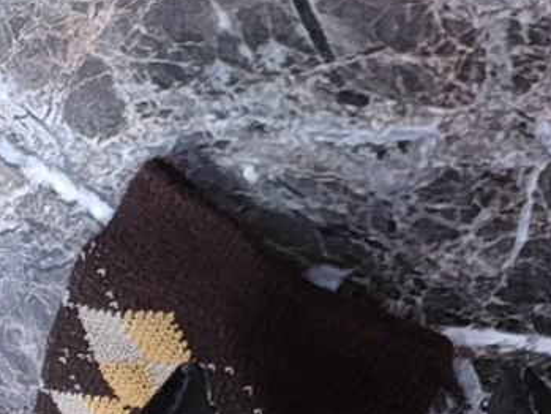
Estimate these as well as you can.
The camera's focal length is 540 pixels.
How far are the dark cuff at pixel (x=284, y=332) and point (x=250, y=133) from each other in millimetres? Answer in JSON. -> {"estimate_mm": 37}
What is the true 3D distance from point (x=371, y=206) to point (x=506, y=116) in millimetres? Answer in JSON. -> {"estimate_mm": 28}
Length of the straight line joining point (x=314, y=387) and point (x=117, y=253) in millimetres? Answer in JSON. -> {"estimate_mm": 47}
